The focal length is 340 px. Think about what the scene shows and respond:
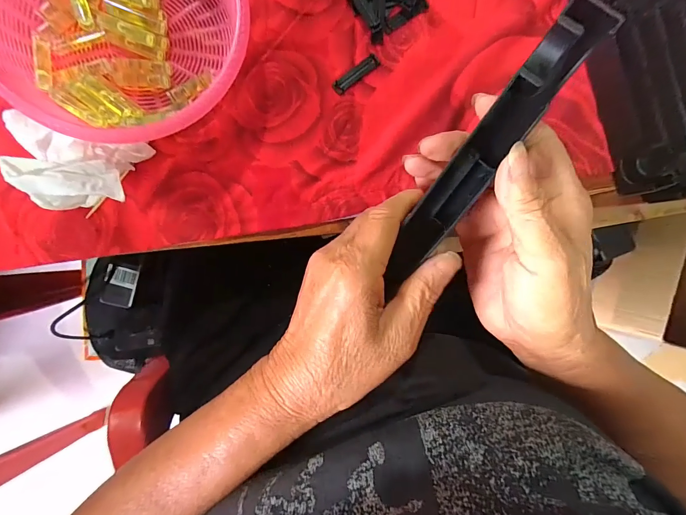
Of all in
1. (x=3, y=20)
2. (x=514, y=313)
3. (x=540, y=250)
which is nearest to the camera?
(x=540, y=250)

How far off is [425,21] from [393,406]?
0.312 m

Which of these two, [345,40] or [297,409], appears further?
[345,40]

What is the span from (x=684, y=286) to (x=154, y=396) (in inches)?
41.58

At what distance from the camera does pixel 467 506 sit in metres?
0.147

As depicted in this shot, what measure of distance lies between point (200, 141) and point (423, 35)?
0.210 m

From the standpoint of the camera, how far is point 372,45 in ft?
0.952

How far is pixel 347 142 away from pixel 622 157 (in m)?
0.253

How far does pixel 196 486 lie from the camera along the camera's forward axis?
7.28 inches

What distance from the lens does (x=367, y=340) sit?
18.3 cm

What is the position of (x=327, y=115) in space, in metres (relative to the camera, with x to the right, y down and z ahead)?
(-0.013, -0.119, 0.286)

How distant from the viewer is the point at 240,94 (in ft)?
0.890

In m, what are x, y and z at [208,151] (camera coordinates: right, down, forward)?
(-0.106, -0.084, 0.269)

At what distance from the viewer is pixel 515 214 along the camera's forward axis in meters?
0.172

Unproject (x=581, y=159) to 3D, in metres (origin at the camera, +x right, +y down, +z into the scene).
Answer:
(0.217, -0.090, 0.311)

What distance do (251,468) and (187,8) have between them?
32.8cm

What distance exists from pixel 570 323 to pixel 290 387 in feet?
0.496

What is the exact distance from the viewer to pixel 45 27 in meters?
0.247

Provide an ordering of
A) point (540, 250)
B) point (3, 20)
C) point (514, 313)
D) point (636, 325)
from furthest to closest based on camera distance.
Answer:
point (636, 325), point (3, 20), point (514, 313), point (540, 250)

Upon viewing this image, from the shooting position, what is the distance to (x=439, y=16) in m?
0.297

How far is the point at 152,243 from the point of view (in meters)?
0.267

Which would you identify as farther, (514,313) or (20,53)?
(20,53)

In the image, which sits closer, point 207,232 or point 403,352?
point 403,352
